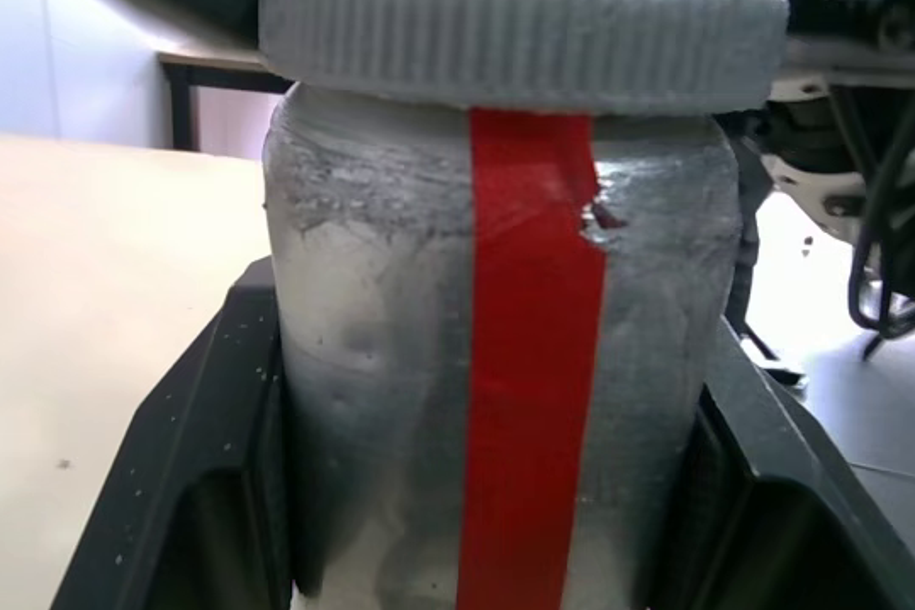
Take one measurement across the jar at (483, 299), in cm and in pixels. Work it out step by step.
Real span ≈ 4.2 cm
Opposite edges: (277, 299), (725, 299)
Span in pixels = 725 − 277 = 448 px
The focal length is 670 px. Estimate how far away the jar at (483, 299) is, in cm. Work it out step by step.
Distance = focal length × real span / span in pixels = 670 × 4.2 / 448 = 6.3 cm
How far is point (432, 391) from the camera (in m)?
0.058
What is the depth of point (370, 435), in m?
0.061
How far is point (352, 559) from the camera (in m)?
0.066
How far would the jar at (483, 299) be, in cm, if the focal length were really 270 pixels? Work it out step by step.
Distance = focal length × real span / span in pixels = 270 × 4.2 / 448 = 2.5 cm
